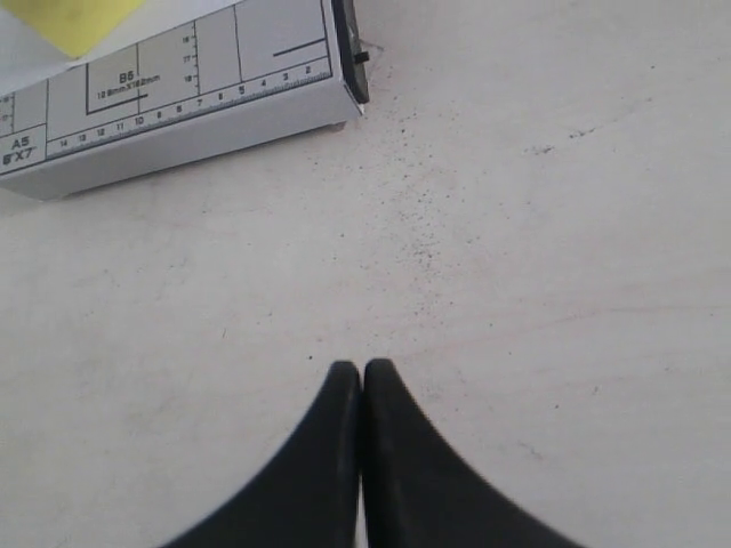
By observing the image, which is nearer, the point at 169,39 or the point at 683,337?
the point at 683,337

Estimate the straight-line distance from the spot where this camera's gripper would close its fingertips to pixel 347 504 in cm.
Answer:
5.2

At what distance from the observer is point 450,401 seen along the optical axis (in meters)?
0.218

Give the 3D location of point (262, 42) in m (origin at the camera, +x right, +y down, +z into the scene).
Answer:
(-0.043, -0.087, 0.238)

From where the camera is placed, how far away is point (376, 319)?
0.235m

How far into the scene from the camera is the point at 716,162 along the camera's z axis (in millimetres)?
211

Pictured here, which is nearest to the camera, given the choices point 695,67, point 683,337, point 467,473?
point 467,473

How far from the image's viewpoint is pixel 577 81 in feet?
0.766

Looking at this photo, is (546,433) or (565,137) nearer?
(546,433)

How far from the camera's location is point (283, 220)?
258mm

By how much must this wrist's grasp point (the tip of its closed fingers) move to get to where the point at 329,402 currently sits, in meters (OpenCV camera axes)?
(-0.005, -0.006, -0.025)

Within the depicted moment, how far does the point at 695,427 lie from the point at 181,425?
0.201 m

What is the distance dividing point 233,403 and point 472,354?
4.12 inches

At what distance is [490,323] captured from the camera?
22.1cm

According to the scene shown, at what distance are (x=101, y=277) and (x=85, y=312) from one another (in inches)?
0.71

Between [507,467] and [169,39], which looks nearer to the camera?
[507,467]

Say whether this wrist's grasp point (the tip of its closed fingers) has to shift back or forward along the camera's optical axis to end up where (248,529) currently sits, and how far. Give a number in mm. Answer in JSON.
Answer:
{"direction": "back", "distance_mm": 58}

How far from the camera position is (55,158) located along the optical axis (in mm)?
256

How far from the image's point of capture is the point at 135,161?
0.263 m

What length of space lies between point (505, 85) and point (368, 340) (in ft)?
0.406

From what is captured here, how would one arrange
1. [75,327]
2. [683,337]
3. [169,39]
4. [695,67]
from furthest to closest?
[75,327] > [169,39] > [695,67] > [683,337]

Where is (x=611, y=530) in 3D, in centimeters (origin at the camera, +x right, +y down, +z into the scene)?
(8.4, 9.5, 19.3)

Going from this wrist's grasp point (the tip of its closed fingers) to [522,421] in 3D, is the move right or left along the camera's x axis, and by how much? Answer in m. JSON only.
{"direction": "right", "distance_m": 0.059}

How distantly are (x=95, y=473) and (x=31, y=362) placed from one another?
0.220 feet

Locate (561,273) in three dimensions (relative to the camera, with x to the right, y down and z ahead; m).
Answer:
(0.076, 0.009, 0.217)

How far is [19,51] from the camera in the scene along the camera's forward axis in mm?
279

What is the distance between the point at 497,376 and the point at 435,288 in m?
0.042
